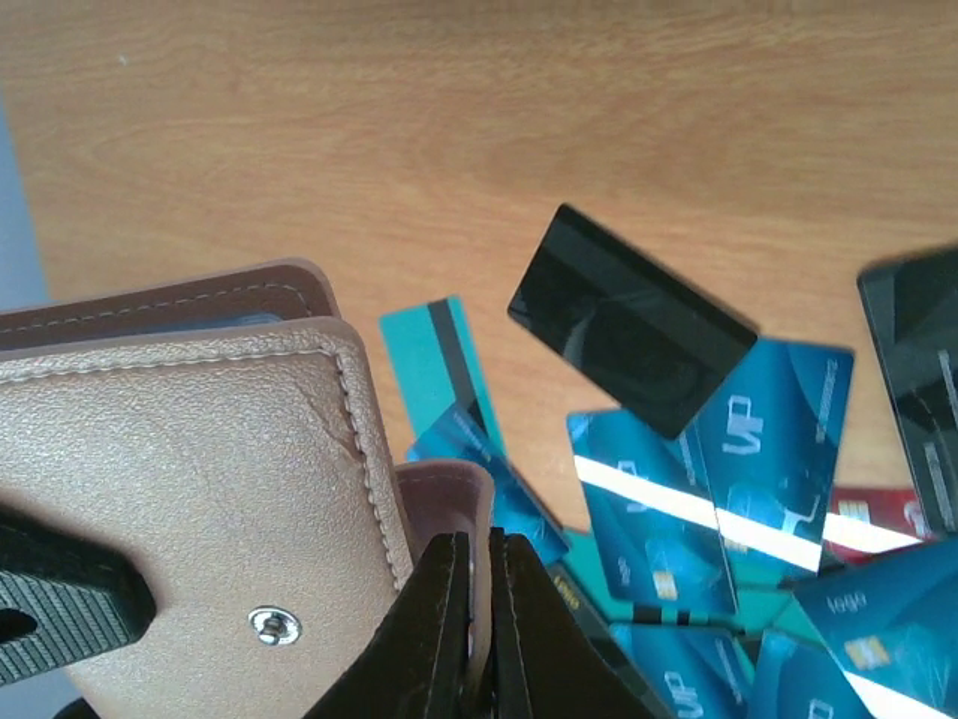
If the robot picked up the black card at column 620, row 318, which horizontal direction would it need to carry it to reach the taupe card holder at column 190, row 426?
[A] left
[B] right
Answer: [A] left
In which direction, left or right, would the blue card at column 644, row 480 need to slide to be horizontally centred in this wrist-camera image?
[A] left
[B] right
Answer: [A] left
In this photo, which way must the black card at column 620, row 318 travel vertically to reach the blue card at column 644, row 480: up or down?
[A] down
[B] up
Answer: [A] down
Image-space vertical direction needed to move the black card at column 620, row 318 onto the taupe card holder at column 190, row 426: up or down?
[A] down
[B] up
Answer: [A] down
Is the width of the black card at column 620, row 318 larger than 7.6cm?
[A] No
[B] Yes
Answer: [A] No
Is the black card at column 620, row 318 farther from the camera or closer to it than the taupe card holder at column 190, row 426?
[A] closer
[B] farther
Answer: [B] farther
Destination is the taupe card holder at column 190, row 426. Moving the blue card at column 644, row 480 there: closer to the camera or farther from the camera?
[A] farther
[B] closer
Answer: [B] closer
